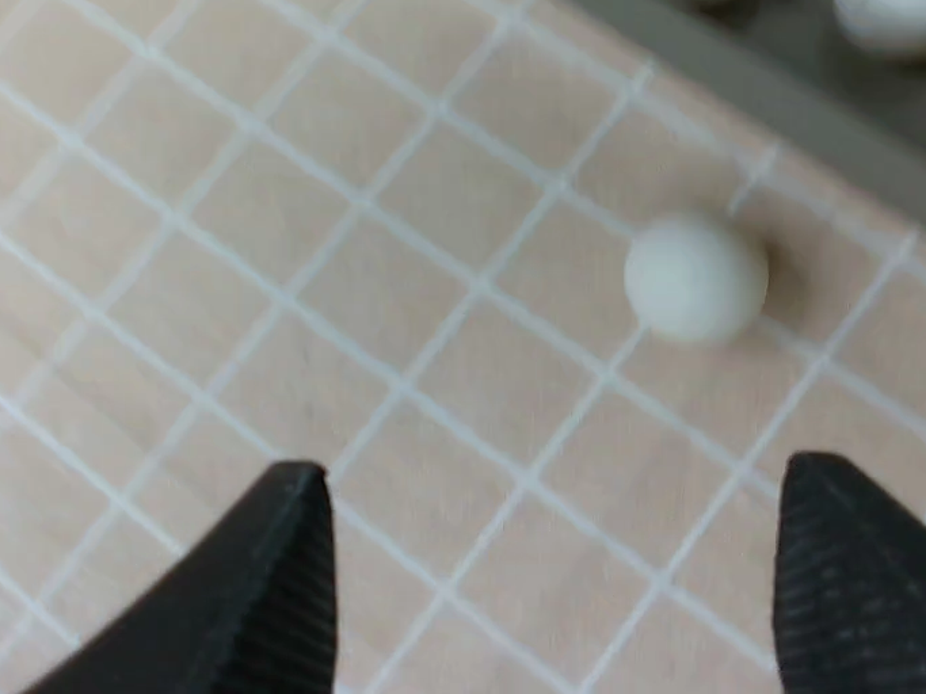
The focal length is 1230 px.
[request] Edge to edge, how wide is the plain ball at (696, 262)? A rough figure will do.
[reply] About 4 centimeters across.
